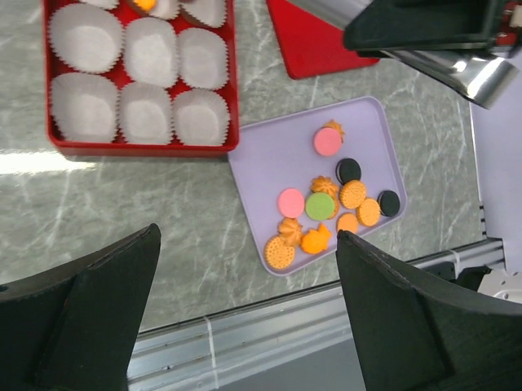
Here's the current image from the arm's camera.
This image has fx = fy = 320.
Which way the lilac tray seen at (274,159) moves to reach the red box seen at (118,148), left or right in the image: left.
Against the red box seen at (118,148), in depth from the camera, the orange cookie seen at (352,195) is farther.
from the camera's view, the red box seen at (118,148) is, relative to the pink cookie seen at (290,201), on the left.
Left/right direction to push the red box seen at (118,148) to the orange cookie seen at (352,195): right.
